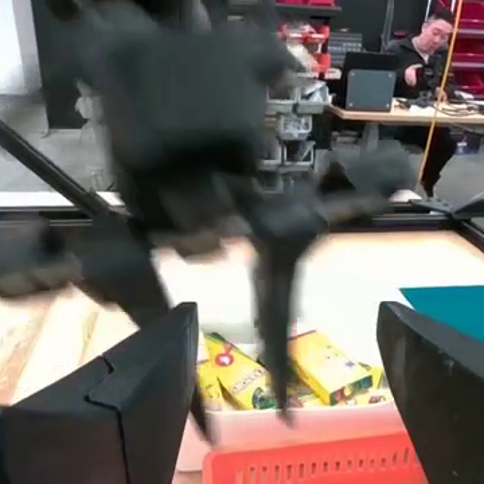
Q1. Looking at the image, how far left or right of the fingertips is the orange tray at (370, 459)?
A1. Right by 6.2 cm

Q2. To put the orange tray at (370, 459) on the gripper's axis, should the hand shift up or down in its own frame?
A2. Down

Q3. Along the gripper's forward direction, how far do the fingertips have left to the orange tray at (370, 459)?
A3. 9.5 cm

